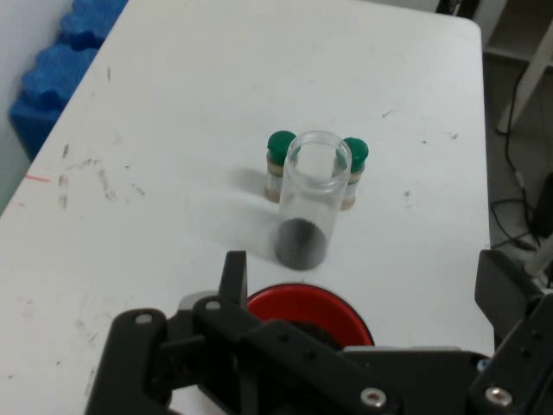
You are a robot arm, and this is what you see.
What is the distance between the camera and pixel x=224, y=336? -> 0.127 meters
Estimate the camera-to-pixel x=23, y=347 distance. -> 0.556 meters
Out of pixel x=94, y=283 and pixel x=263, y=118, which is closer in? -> pixel x=94, y=283
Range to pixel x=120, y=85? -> 0.776 meters
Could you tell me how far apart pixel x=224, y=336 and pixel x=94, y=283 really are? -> 0.515 meters
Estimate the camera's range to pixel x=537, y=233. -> 1.341 meters
